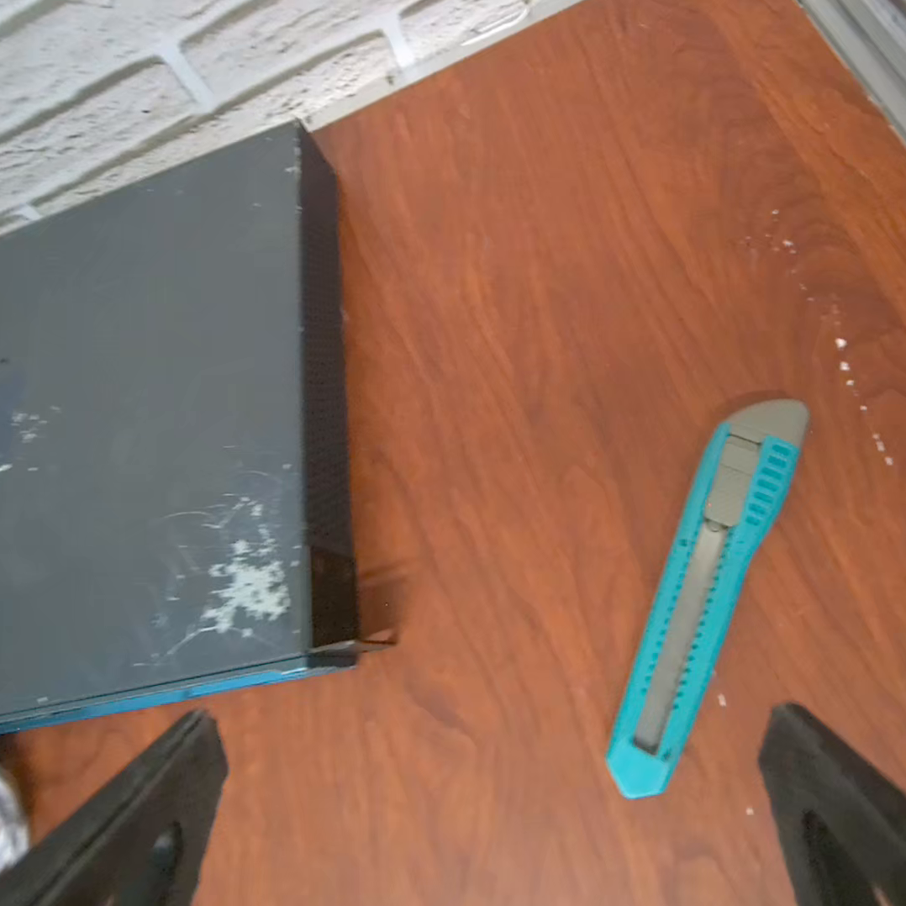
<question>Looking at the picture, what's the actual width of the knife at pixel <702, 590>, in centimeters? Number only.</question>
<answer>3.0</answer>
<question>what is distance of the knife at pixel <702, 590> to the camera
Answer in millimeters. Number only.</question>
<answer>230</answer>
